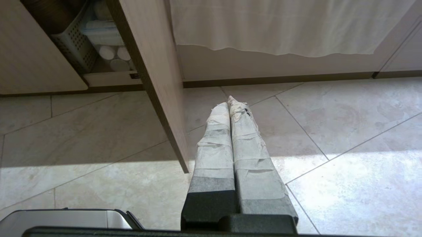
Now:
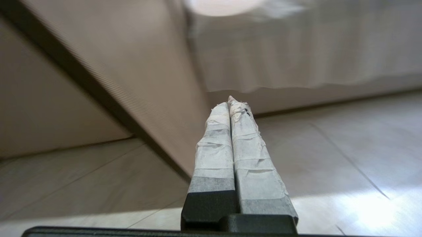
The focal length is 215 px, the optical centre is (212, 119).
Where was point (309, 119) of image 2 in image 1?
[272, 91]
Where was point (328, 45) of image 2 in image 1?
[298, 11]
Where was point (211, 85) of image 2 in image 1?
[182, 37]
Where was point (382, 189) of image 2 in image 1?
[327, 154]
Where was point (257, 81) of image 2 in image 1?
[228, 39]
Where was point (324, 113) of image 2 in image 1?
[286, 87]
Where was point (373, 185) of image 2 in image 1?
[320, 150]
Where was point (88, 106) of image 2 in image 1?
[41, 41]
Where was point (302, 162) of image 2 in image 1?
[261, 128]
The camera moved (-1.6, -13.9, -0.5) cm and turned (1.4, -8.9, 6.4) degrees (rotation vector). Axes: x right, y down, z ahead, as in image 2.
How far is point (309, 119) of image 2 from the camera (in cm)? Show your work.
In image 1: (272, 91)
Lens distortion: small
Without the rotation = (272, 91) rotated by (-1.4, 8.9, -6.4) degrees = (306, 86)
Disparity in y = 86 - 119 = -33 px
Pixels from centre = 86 - 119 = -33 px
Depth = (focal length × move down - pixels from centre × move ahead) / disparity = (215 × (-13.9) - (-33) × (-0.5)) / (-33) = (-2988.5 - 16.5) / (-33) = -3005 / (-33) = 91.1 cm
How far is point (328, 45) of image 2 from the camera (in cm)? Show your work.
In image 1: (298, 11)
Lens distortion: small
Without the rotation = (298, 11) rotated by (-1.4, 8.9, -6.4) degrees = (325, -2)
Disparity in y = -2 - 45 = -47 px
Pixels from centre = -2 - 119 = -121 px
Depth = (focal length × move down - pixels from centre × move ahead) / disparity = (215 × (-13.9) - (-121) × (-0.5)) / (-47) = (-2988.5 - 60.5) / (-47) = -3049 / (-47) = 64.9 cm
